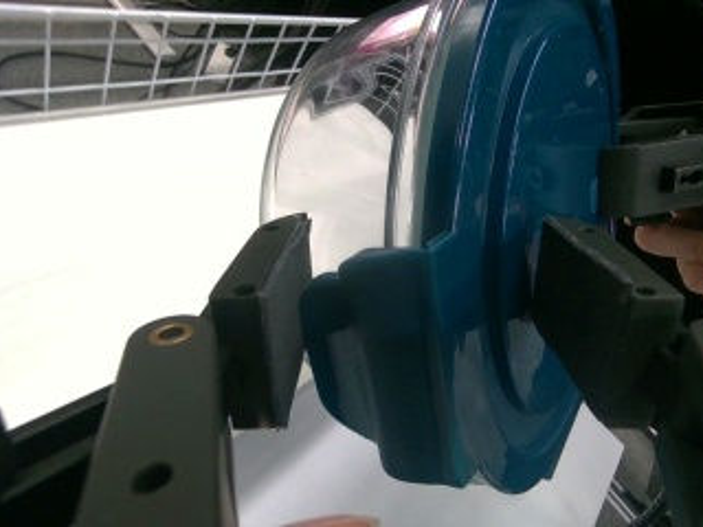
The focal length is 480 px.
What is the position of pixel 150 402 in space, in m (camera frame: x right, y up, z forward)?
(-0.025, -0.018, 0.062)

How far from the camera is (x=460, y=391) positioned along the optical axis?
9.0 cm

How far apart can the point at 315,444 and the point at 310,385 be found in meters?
0.05

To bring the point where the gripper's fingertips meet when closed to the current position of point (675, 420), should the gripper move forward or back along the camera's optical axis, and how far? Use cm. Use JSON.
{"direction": "back", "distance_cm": 3.9}

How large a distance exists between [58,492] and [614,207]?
163mm

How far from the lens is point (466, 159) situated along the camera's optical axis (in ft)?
0.29

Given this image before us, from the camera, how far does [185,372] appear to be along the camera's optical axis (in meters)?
0.07

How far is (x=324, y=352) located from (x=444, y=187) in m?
0.04

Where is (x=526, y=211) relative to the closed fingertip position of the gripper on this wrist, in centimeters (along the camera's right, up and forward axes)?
(2.9, 0.8, 0.9)

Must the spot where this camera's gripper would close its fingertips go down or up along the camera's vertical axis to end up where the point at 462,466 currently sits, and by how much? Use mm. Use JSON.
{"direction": "down", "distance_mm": 45}

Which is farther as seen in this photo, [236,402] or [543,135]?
[543,135]

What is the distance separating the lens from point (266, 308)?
0.258ft

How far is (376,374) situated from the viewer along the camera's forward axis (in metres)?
0.09

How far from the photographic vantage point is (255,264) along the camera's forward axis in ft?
0.29

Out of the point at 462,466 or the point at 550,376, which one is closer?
the point at 462,466

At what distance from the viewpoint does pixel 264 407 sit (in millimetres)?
83

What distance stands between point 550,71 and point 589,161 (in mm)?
50

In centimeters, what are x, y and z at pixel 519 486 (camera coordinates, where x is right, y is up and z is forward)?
(4.4, -5.8, 12.0)

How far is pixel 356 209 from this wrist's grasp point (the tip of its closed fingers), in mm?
17

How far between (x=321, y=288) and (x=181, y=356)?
3.0cm

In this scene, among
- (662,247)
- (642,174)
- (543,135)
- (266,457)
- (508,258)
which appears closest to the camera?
(508,258)

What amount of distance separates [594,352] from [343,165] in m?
0.07

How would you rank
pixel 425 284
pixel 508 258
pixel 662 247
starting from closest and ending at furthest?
pixel 425 284, pixel 508 258, pixel 662 247

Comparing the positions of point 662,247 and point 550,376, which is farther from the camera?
point 662,247

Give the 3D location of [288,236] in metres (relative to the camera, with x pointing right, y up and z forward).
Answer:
(-0.012, 0.006, 0.099)

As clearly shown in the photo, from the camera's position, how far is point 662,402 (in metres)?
0.07

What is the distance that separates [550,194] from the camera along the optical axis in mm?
131
